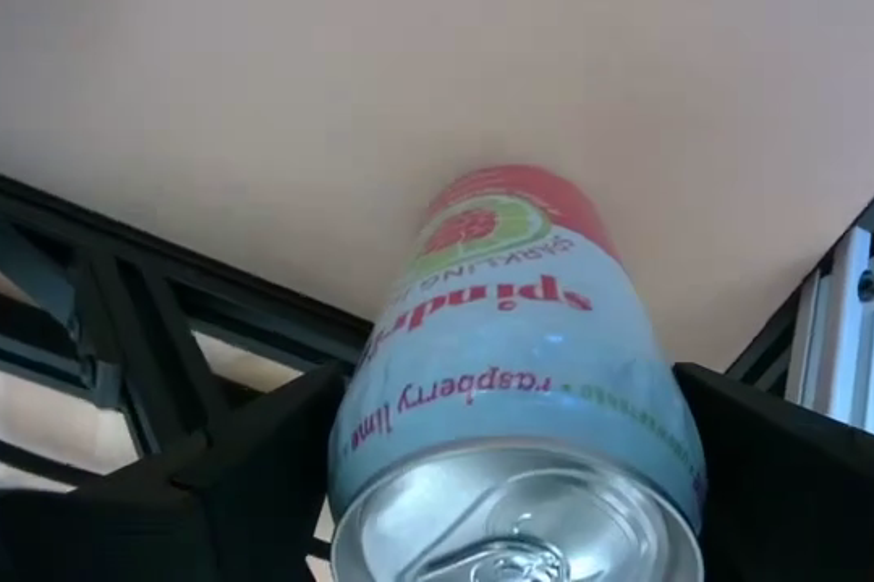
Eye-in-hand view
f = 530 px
Is the can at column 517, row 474 at a distance of less than 100mm from the tips of the gripper fingers?
Yep.

